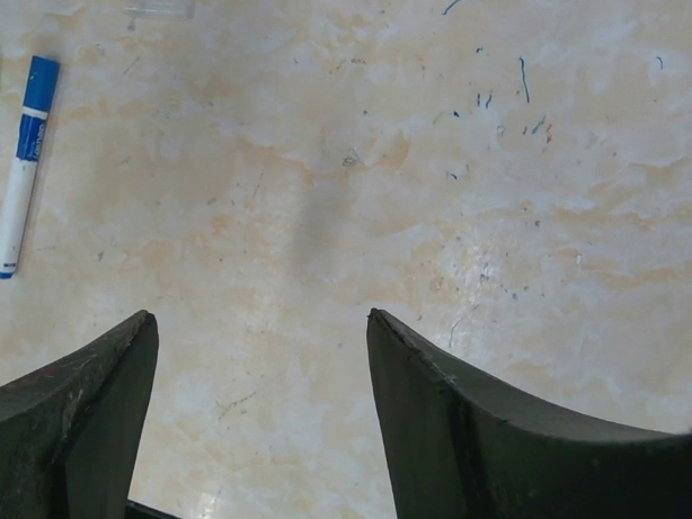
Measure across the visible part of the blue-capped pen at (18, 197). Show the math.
Actual size: about 14.2 cm
Opposite edges: (2, 278), (46, 58)
Apparent size = sqrt((46 - 2)^2 + (278 - 58)^2) = 224 px
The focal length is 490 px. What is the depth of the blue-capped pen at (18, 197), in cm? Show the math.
Depth = focal length * actual size / apparent size = 490 * 14.2 / 224 = 31.1 cm
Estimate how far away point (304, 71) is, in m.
0.280
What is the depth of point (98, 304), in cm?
32.3
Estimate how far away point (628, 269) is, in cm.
26.8
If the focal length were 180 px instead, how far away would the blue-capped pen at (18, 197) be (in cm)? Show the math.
Depth = focal length * actual size / apparent size = 180 * 14.2 / 224 = 11.4 cm
